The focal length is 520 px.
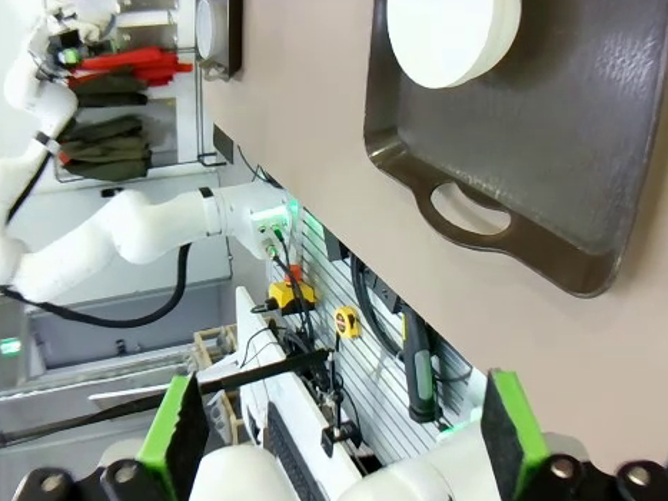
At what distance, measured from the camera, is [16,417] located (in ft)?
9.997

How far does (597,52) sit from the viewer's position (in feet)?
0.876

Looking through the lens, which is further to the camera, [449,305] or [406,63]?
[449,305]

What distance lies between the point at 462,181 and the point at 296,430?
969 millimetres

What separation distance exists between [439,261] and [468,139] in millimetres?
117

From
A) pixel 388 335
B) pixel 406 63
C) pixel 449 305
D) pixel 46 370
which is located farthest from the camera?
pixel 46 370

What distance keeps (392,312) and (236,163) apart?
379.9cm

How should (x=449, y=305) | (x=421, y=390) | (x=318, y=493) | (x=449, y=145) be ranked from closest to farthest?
(x=449, y=145), (x=449, y=305), (x=421, y=390), (x=318, y=493)

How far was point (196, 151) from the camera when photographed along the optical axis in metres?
4.488

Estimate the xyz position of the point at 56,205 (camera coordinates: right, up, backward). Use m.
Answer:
(-2.349, 0.375, -3.956)

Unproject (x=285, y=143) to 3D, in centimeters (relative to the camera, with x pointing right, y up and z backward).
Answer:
(-7.2, 15.7, -75.2)

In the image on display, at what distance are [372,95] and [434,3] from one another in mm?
159

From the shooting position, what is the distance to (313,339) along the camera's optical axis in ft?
3.834

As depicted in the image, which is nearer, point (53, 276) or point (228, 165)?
point (53, 276)

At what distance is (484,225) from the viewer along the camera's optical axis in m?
0.377

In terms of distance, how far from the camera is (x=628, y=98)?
0.256m

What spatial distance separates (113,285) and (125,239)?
3.491 metres

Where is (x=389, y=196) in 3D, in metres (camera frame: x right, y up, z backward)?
(0.056, 0.054, -0.520)

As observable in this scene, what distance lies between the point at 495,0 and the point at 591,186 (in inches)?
5.02

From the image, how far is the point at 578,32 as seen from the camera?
0.276 meters

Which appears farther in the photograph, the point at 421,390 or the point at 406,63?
the point at 421,390

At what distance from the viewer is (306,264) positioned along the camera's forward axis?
3.740 feet

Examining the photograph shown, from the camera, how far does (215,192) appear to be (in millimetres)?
1134
